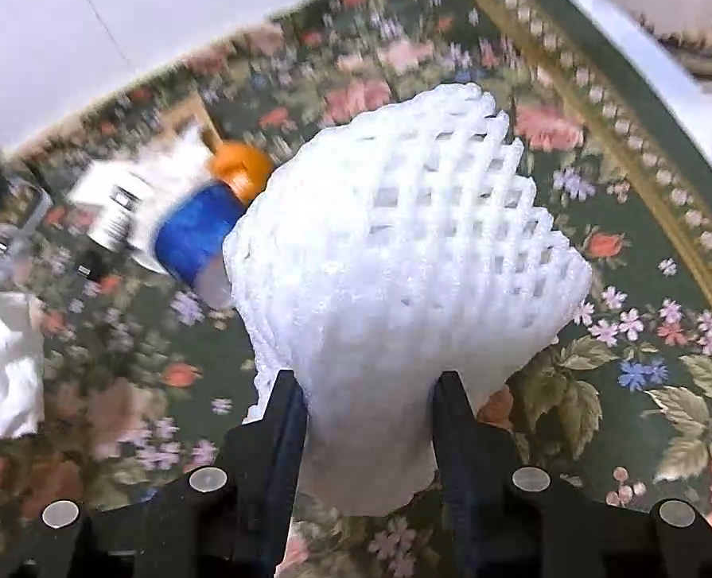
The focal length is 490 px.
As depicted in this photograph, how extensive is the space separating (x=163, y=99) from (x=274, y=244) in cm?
44.8

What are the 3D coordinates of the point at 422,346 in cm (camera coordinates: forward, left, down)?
(11.9, -1.6, 1.4)

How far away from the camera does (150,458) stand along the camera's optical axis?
24.8 cm

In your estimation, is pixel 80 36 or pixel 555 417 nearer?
pixel 555 417

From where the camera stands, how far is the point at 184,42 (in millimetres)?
441

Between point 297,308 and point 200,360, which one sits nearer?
point 297,308

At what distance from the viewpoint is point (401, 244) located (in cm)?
11.4

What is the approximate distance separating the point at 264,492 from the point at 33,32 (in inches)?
21.45

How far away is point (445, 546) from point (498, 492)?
0.136 metres

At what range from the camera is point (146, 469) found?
0.803 ft

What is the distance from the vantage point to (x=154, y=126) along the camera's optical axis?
456 mm

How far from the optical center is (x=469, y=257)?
118 millimetres

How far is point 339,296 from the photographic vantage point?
0.374ft

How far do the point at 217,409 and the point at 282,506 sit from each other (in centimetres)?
19.0

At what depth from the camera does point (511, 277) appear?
0.123 meters

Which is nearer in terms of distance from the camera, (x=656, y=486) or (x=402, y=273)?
(x=402, y=273)

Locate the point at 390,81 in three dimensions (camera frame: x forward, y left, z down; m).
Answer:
(0.375, -0.028, -0.171)

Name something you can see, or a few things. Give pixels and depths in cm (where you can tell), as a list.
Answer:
- orange cap (242,169): 29.9 cm
- white foam fruit net (408,250)
